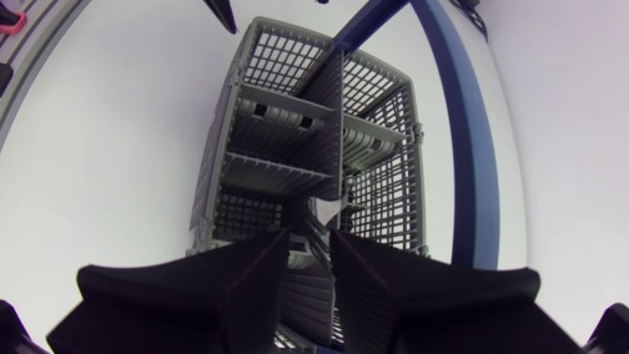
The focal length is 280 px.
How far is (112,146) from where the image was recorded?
0.719 feet

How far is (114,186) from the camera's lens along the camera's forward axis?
212mm

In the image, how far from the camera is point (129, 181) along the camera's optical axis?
22.0 centimetres

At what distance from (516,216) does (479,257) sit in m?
0.564

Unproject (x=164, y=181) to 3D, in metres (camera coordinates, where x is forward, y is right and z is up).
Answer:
(0.236, -0.138, -0.006)

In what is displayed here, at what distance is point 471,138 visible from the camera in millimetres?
83

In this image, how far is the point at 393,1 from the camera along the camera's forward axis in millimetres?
148

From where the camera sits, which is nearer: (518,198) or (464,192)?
(464,192)

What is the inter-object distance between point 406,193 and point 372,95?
10.6 cm

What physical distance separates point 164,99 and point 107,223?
0.447 ft

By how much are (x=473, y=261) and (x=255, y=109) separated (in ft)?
0.558

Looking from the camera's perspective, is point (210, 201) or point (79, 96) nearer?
point (210, 201)

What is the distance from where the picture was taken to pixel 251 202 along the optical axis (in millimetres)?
260

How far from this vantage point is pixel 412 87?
0.766 ft

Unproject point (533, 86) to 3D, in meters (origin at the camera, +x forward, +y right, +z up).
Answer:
(0.548, 0.572, 0.225)

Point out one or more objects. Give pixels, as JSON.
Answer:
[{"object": "spoon", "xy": [325, 215]}]

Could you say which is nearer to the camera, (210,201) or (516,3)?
(210,201)

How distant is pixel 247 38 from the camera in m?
0.174
